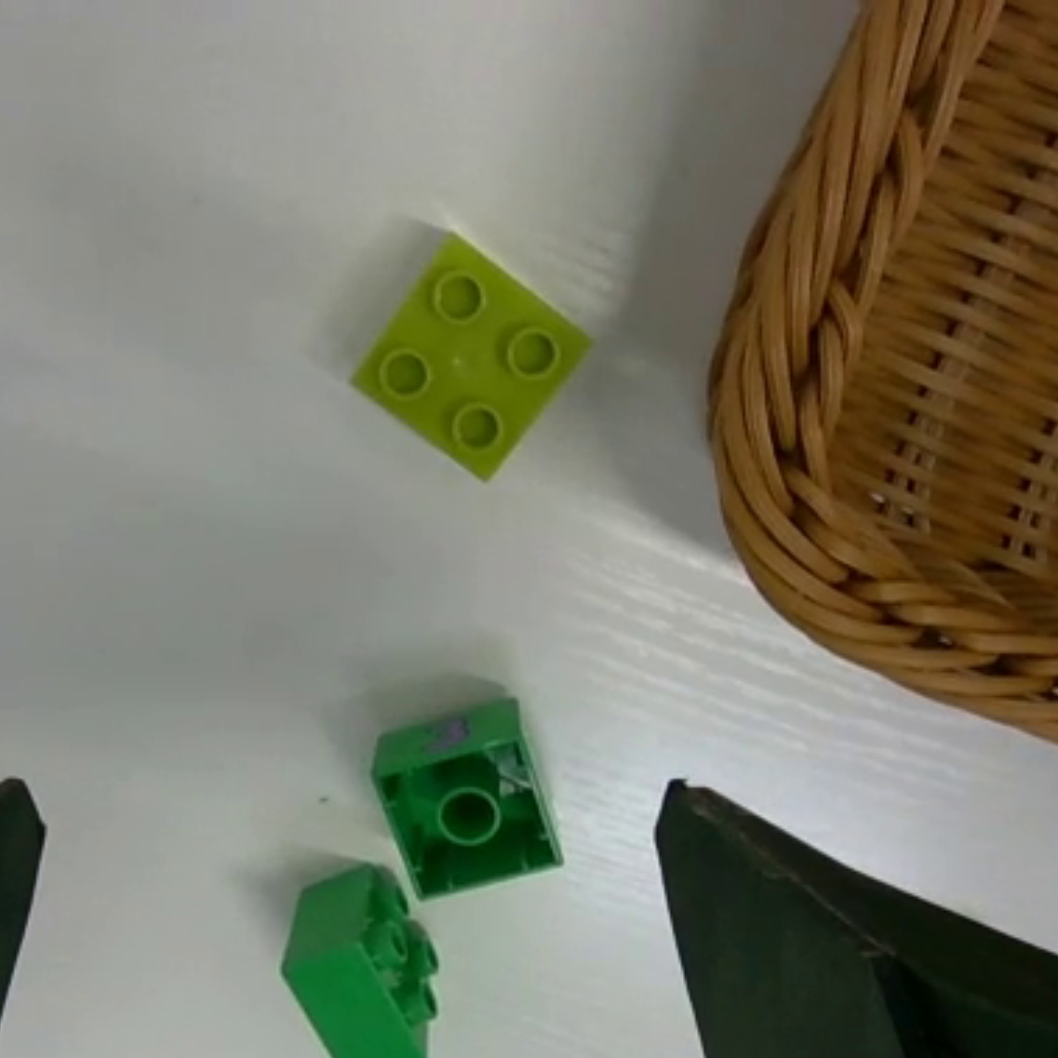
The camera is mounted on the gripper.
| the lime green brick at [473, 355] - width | 1.2 inches |
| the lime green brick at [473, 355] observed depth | 7.7 inches |
